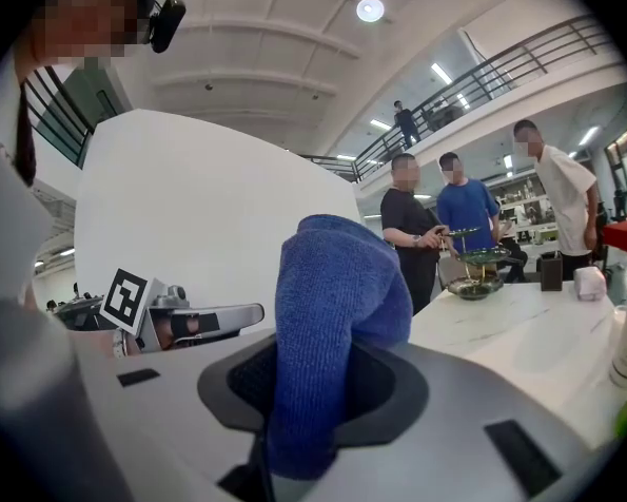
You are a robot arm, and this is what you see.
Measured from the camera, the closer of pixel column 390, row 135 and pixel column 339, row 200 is pixel column 339, row 200.
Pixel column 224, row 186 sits 1.52 metres from the camera.
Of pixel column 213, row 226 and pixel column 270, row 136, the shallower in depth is pixel column 213, row 226.
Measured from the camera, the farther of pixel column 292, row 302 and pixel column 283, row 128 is pixel column 283, row 128.
